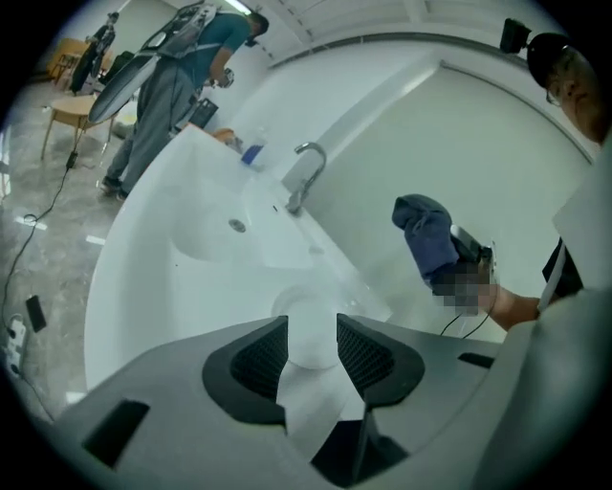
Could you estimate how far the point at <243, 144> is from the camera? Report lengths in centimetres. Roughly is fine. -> 127
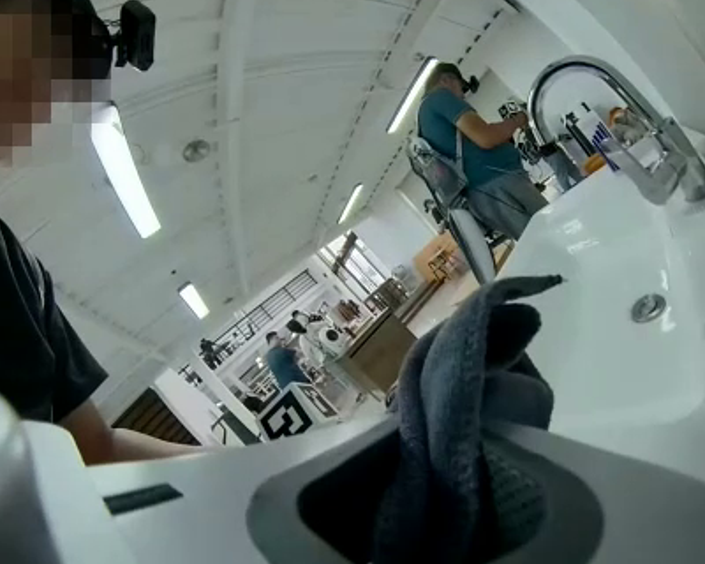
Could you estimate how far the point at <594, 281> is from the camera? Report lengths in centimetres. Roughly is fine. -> 43
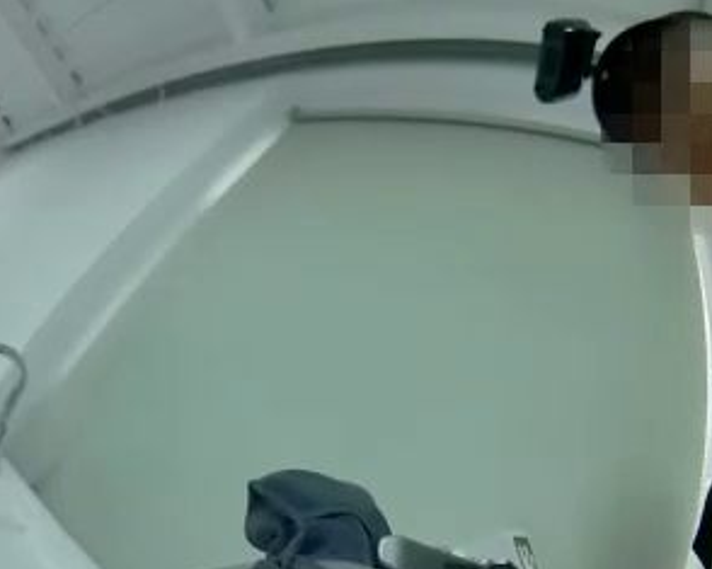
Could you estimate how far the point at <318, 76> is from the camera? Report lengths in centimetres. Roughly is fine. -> 176
